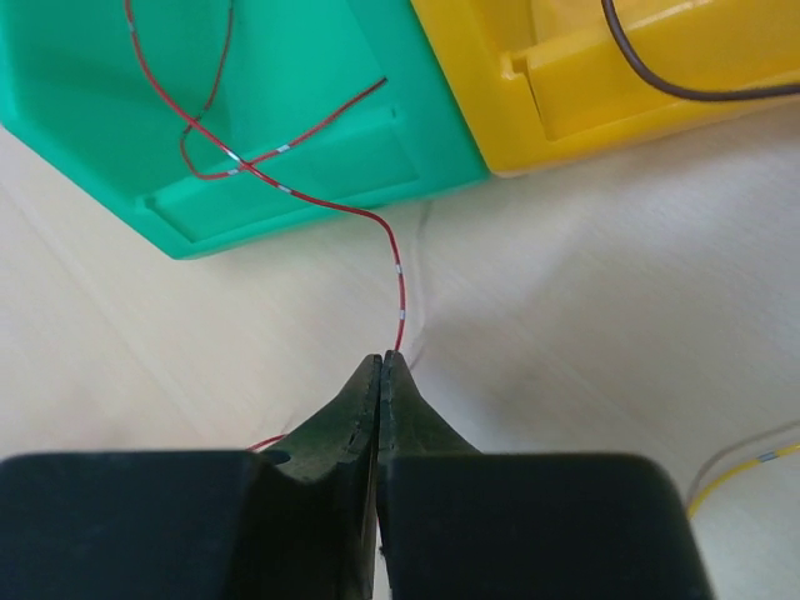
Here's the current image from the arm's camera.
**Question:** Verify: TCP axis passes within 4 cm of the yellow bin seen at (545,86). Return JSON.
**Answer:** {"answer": false}

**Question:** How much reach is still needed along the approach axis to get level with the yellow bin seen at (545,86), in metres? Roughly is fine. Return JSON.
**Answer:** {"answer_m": 0.02}

